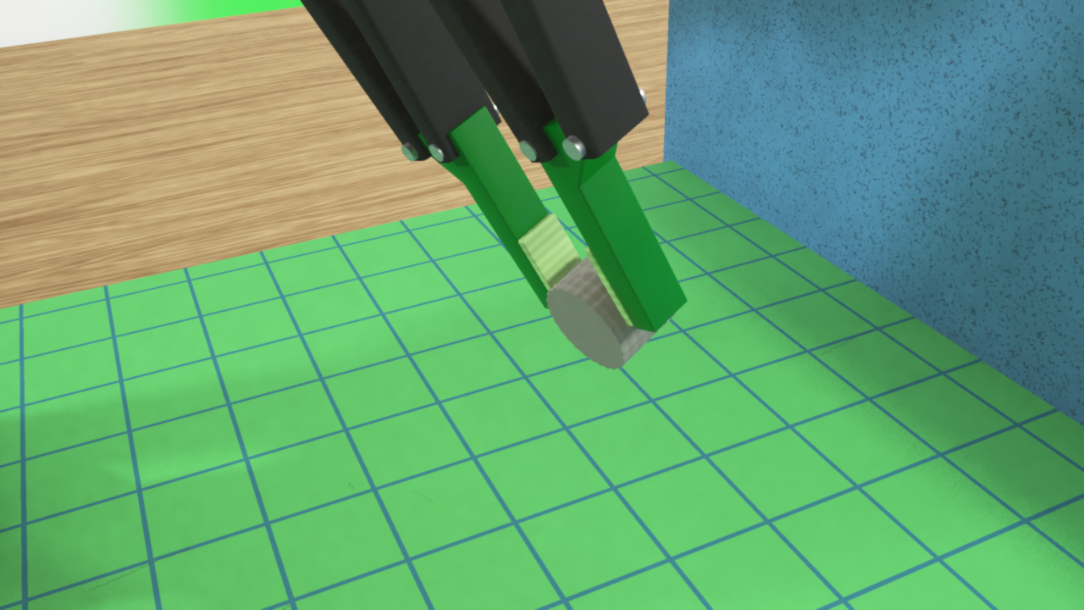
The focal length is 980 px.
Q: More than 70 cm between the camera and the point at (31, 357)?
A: nope
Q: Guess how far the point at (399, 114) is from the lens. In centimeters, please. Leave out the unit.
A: 23.0
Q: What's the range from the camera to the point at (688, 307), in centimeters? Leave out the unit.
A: 53.3
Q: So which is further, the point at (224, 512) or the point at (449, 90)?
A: point at (224, 512)
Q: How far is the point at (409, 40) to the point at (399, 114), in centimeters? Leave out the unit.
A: 2.4
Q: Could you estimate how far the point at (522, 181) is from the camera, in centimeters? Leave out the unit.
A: 23.0
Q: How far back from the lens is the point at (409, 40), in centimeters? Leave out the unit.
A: 21.0
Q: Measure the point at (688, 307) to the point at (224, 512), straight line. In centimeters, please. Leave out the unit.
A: 26.1
